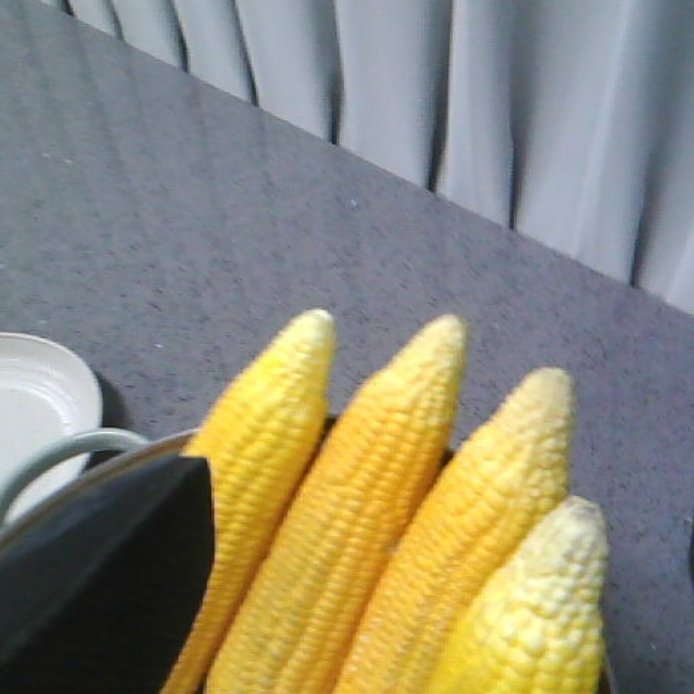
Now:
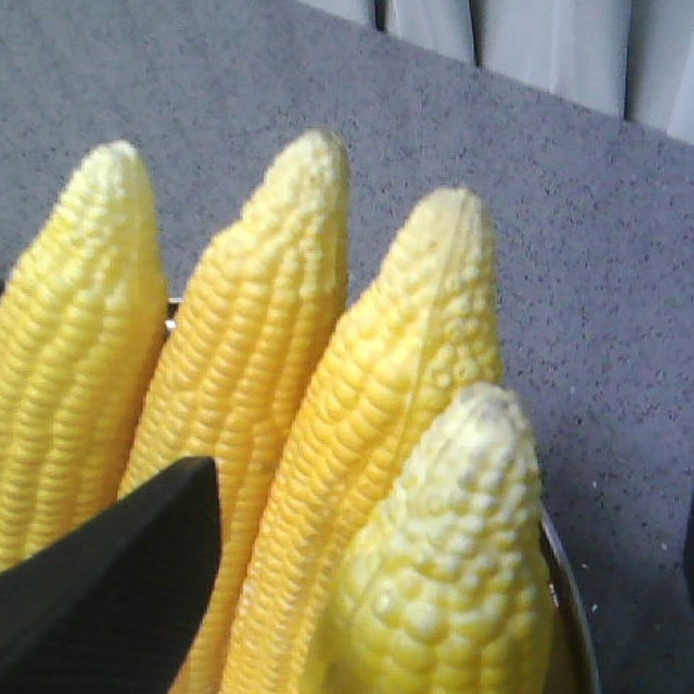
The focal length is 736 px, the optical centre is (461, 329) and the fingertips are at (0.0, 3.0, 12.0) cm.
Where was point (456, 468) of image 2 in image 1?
[561, 547]
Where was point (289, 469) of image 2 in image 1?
[416, 548]
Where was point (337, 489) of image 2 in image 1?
[453, 562]
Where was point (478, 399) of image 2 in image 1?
[577, 506]
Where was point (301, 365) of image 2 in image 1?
[421, 473]
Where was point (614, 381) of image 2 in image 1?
[616, 505]
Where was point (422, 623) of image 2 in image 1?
[532, 644]
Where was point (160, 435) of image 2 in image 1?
[315, 517]
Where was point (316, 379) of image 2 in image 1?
[443, 484]
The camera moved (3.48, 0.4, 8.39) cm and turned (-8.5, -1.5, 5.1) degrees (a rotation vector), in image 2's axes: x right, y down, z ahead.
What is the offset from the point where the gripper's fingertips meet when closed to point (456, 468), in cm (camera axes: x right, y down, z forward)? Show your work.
Match in image 1: (561, 547)
Lens distortion: small
With the camera's turn undone = (561, 547) rotated by (8.5, 1.5, -5.1) degrees = (591, 423)
Disparity in x = 591 − 456 = 135 px
Pixels from centre = 591 − 461 = 130 px
Depth = (focal length × move right − pixels from centre × move ahead) / disparity = (736 × 3.48 − 130 × 8.39) / 135 = (2561.28 − 1090.7) / 135 = 1470.58 / 135 = 10.9 cm
Right of the camera = (x − centre x) × depth / focal length = (456 − 461) × 10.9 / 736 = -0.1 cm
Down from the camera = (y − centre y) × depth / focal length = (468 − 329) × 10.9 / 736 = 2.1 cm
From the fingertips = (right, down, depth) − fingertips = (-0.1, 2.1, 10.9) − (0.0, 3.0, 12.0) = (-0.1, -0.9, -1.1) cm
Between the fingers? maybe
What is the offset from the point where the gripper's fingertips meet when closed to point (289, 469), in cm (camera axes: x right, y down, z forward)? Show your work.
Match in image 1: (416, 548)
Lens distortion: small
With the camera's turn undone = (416, 548) rotated by (8.5, 1.5, -5.1) degrees = (451, 435)
Disparity in x = 451 − 289 = 162 px
Pixels from centre = 451 − 461 = -10 px
Depth = (focal length × move right − pixels from centre × move ahead) / disparity = (736 × 3.48 − (-10) × 8.39) / 162 = (2561.28 − (-83.9)) / 162 = 2645.18 / 162 = 16.3 cm
Right of the camera = (x − centre x) × depth / focal length = (289 − 461) × 16.3 / 736 = -3.8 cm
Down from the camera = (y − centre y) × depth / focal length = (469 − 329) × 16.3 / 736 = 3.1 cm
From the fingertips = (right, down, depth) − fingertips = (-3.8, 3.1, 16.3) − (0.0, 3.0, 12.0) = (-3.8, 0.1, 4.3) cm
Between the fingers? no
